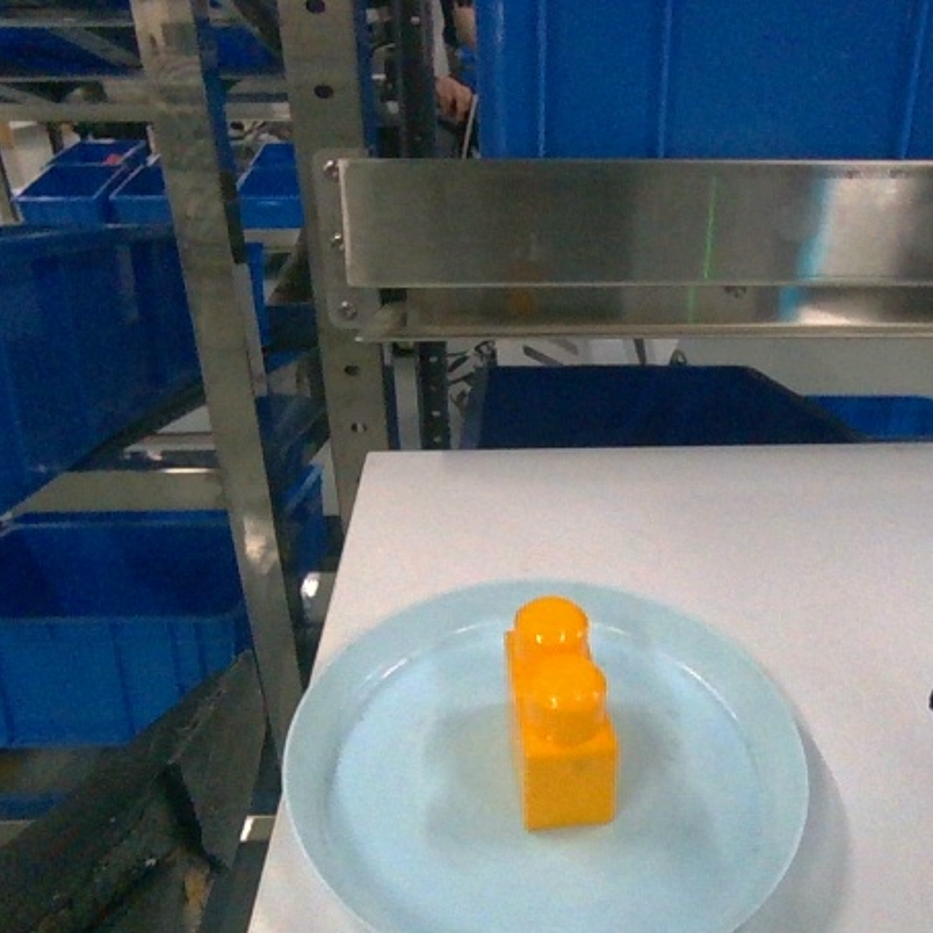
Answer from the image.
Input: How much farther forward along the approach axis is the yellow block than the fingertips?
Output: Projected onto the approach axis, the distance from the fingertips to the yellow block comes to 4 inches.
